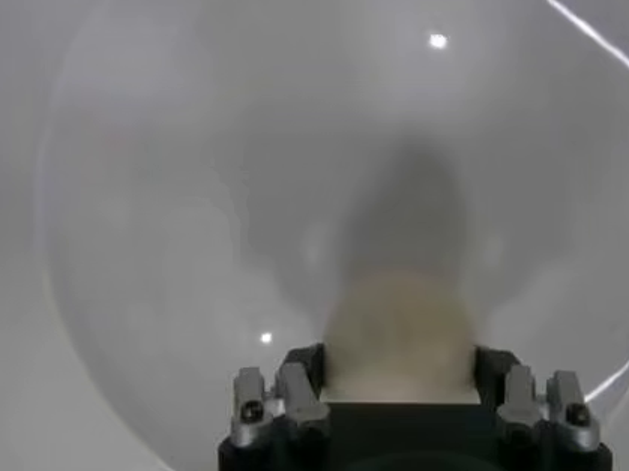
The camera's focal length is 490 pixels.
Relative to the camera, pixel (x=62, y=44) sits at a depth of 27cm.
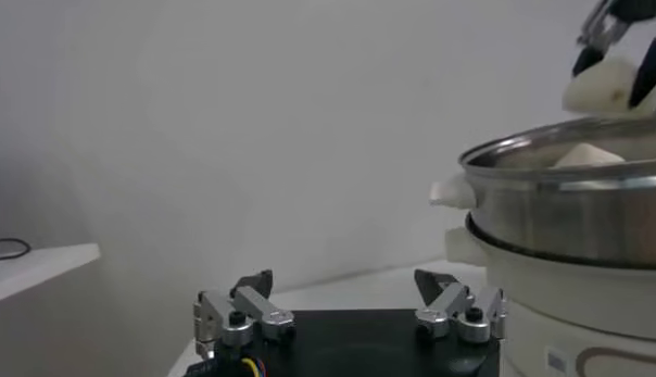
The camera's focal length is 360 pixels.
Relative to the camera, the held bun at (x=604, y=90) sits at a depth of 35cm.
